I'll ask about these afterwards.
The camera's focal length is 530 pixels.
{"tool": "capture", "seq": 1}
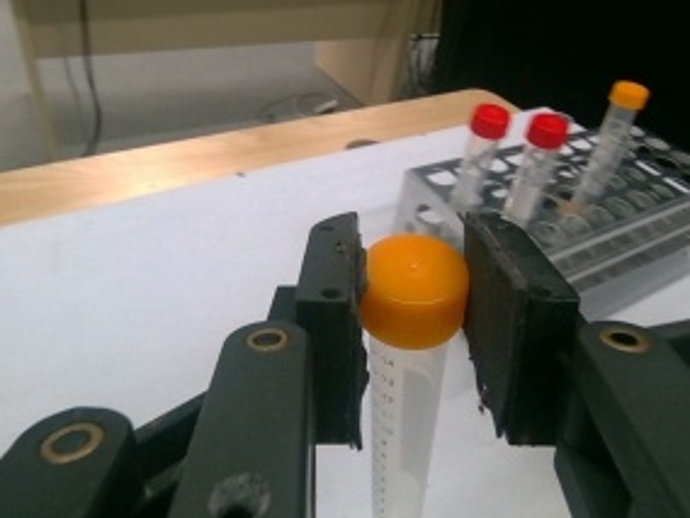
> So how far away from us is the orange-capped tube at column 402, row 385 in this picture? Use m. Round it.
It's about 0.10 metres away.
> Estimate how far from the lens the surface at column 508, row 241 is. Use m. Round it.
Close to 0.09 metres.
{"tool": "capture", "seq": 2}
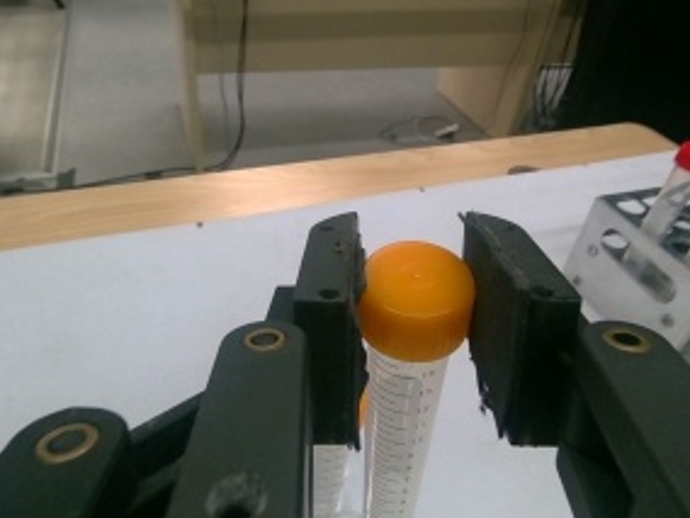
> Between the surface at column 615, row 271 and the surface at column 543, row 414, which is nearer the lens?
That would be the surface at column 543, row 414.
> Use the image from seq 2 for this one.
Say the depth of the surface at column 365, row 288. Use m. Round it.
It's 0.10 metres away.
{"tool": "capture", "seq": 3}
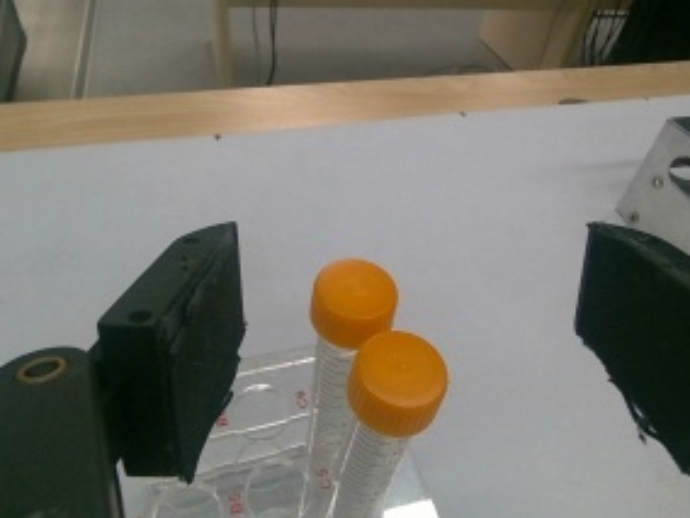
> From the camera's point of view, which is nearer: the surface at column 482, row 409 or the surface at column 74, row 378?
the surface at column 74, row 378
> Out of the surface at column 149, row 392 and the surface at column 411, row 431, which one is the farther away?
The surface at column 411, row 431, it's more distant.
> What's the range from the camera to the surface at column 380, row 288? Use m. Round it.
Its depth is about 0.13 metres.
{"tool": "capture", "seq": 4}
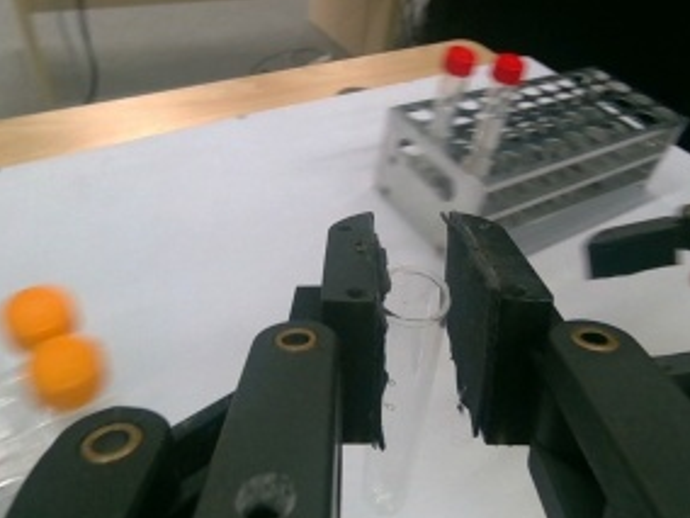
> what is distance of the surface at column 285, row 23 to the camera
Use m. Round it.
Depth: 2.30 metres.
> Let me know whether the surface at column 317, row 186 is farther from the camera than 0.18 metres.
yep
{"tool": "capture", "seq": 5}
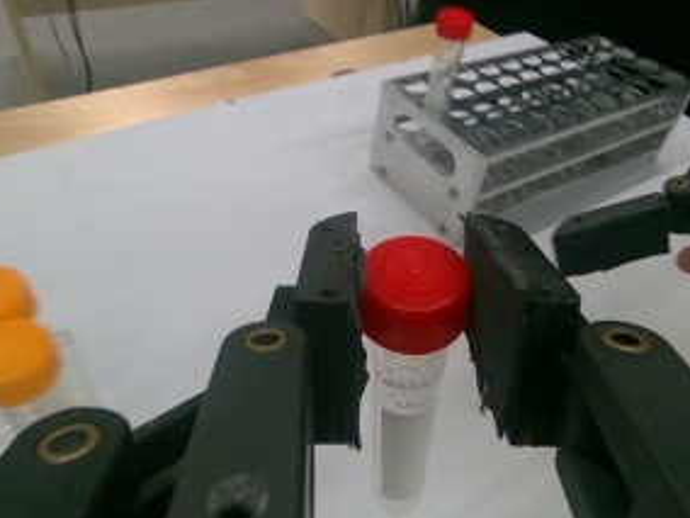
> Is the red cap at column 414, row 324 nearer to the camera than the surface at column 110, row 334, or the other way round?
I'd say the red cap at column 414, row 324.
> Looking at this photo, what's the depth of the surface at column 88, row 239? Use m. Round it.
0.33 metres.
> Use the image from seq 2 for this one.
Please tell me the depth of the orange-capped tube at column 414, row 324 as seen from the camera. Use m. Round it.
The orange-capped tube at column 414, row 324 sits about 0.09 metres away.
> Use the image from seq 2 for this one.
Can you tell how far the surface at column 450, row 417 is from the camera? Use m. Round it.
The depth is 0.30 metres.
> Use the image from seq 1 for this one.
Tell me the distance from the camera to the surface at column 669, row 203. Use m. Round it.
Around 0.35 metres.
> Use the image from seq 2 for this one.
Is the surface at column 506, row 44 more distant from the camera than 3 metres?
nope
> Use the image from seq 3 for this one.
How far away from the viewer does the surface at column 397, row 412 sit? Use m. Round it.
Looks like 0.11 metres.
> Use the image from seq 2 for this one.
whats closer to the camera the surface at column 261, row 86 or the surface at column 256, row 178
The surface at column 256, row 178 is nearer.
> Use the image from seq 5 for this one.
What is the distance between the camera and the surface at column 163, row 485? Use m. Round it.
It's about 0.07 metres away.
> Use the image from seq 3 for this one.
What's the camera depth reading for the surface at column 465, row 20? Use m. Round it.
About 2.41 metres from the camera.
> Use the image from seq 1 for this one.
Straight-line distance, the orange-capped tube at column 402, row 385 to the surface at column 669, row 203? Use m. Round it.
Looks like 0.33 metres.
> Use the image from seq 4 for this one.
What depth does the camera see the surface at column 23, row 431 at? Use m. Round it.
The camera is 0.26 metres from the surface at column 23, row 431.
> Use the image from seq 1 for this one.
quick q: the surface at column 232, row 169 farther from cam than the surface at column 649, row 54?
nope
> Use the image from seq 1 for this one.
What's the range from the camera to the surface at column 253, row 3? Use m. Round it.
Around 1.48 metres.
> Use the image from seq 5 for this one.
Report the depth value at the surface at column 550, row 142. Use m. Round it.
Depth: 0.34 metres.
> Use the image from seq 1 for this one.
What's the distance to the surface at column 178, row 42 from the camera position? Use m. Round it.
Approximately 1.46 metres.
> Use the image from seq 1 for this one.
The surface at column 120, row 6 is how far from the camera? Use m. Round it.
Roughly 1.32 metres.
